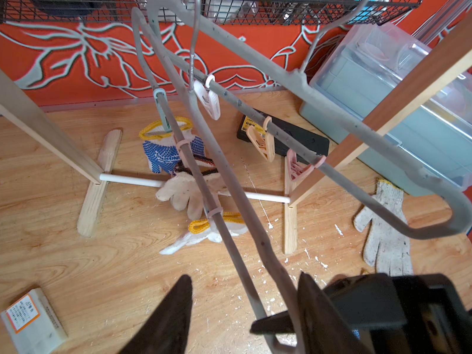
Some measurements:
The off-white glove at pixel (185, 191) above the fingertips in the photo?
yes
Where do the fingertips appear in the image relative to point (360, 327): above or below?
above
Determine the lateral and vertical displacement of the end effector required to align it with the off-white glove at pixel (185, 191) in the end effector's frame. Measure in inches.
4.9in to the left and 5.8in down
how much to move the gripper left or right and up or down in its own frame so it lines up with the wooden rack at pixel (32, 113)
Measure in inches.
9.6in to the left and 1.6in up
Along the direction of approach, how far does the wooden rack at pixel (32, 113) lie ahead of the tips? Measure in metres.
around 0.172m
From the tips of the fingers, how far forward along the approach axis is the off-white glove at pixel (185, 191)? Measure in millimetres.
around 312mm
